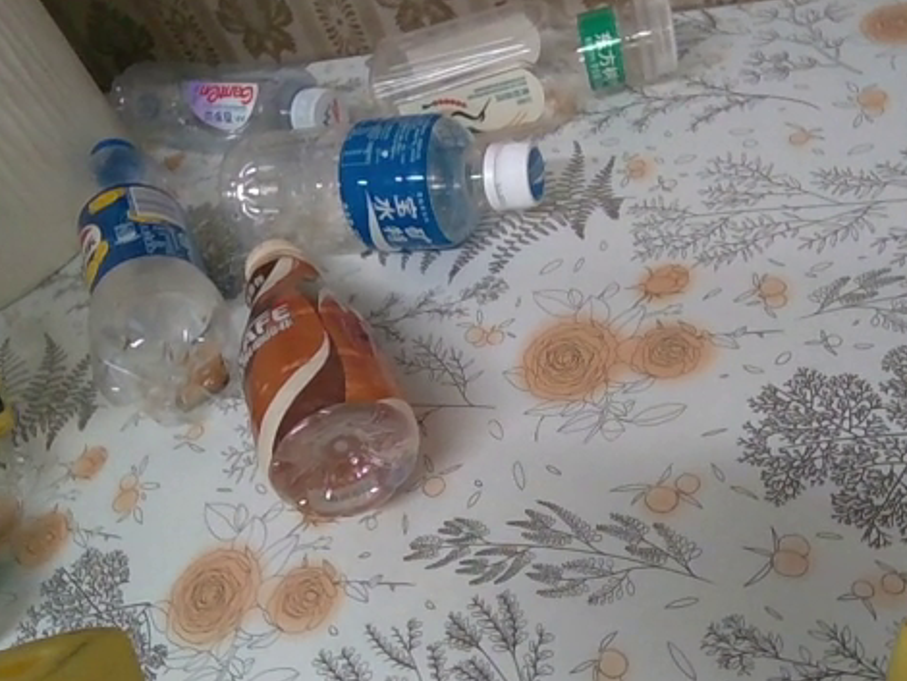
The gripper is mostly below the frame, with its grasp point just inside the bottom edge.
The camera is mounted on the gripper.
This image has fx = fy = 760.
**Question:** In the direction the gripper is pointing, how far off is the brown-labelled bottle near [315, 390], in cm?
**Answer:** around 16.5 centimeters

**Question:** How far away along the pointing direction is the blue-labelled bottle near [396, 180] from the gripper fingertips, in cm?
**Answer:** around 27.6 centimeters

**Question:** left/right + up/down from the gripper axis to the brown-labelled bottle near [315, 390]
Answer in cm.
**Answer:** left by 6.6 centimeters, down by 4.5 centimeters

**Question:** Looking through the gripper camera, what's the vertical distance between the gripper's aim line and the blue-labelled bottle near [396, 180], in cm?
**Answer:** up by 0.6 centimeters

